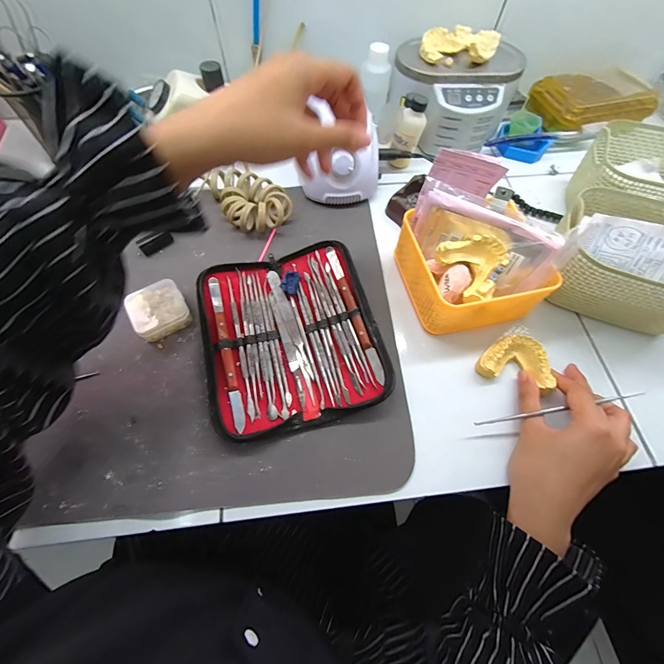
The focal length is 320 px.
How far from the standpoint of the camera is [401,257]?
373mm

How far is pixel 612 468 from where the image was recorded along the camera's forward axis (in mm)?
261

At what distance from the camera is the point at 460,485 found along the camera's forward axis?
288 millimetres

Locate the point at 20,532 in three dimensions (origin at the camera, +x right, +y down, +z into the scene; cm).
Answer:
(-24.7, 15.9, 25.3)

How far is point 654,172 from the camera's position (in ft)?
1.42

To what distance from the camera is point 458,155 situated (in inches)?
12.53

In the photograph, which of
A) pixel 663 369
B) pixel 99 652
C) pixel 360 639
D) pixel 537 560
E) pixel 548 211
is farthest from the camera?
pixel 548 211

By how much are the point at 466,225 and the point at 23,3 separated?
0.57 m

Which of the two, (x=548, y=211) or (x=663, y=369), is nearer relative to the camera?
(x=663, y=369)

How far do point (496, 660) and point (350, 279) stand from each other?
35.7 centimetres

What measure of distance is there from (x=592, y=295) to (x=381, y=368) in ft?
0.78

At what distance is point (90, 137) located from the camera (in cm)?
17.5

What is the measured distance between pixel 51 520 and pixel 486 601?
375mm

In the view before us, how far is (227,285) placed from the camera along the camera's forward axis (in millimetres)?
358

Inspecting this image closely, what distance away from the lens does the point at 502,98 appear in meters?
0.43

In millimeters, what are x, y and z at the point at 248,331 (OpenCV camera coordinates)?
(-88, -1, 336)

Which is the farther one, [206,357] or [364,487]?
[206,357]

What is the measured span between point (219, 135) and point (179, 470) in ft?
0.87

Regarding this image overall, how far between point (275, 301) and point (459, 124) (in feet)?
1.15

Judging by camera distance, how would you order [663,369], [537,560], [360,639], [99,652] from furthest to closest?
[360,639] > [663,369] > [537,560] > [99,652]

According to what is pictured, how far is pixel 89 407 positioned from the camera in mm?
306

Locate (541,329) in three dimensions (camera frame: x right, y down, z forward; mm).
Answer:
(242, -3, 369)

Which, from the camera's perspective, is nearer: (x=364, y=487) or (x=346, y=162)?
(x=364, y=487)
